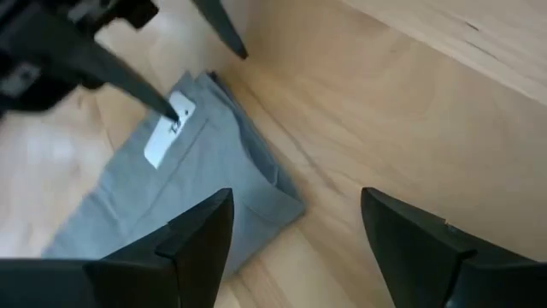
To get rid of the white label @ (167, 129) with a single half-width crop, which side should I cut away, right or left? left
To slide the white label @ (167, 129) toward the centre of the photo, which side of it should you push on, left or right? left
